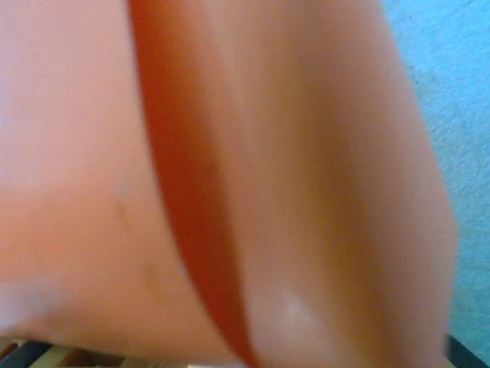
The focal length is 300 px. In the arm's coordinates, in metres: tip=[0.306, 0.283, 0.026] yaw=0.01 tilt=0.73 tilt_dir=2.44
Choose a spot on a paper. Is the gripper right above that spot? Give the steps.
Paper: pixel (321, 169)
Where the gripper would land: (245, 291)
Gap right in the picture ~ 0.023 m
Gap up in the picture ~ 0.038 m
Picture right, in the arm's axes = (cos(yaw), sin(yaw)) = (cos(0.01), sin(0.01)) = (1.000, 0.010)
Picture up, in the arm's axes = (-sin(yaw), cos(yaw)) = (-0.010, 1.000)
Move = gap right * picture right + gap up * picture up = 0.023 * (1.000, 0.010) + 0.038 * (-0.010, 1.000) = (0.023, 0.038) m
Target = tip + move = (0.306, 0.283) + (0.023, 0.038) = (0.329, 0.321) m
Distance to move = sqrt(0.023**2 + 0.038**2) = 0.044 m
Lined up (within 0.02 m)? 0.044 >= 0.02, so no
